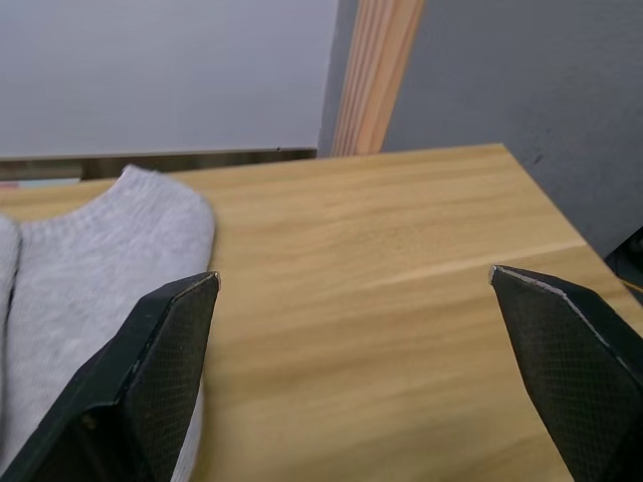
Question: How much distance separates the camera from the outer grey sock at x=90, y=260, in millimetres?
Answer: 165 mm

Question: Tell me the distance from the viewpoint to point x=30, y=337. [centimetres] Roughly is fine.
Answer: 14 cm

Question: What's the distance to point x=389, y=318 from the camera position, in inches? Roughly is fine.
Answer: 6 in

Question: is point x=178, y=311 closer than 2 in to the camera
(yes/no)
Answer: no

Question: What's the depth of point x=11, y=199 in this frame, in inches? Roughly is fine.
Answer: 7 in

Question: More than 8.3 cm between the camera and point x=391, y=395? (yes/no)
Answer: yes

